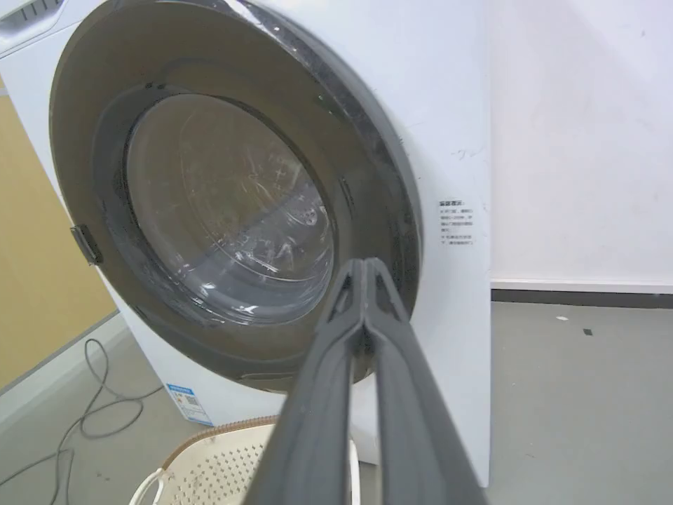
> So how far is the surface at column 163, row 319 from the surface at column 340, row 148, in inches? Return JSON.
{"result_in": 16.1}
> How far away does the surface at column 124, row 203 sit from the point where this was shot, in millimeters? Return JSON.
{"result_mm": 483}
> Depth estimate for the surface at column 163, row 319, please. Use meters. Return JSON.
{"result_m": 0.533}
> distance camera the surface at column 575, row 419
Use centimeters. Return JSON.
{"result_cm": 59.2}
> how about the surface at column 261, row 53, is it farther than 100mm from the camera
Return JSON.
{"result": true}
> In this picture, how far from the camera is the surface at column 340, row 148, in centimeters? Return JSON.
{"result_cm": 28.6}
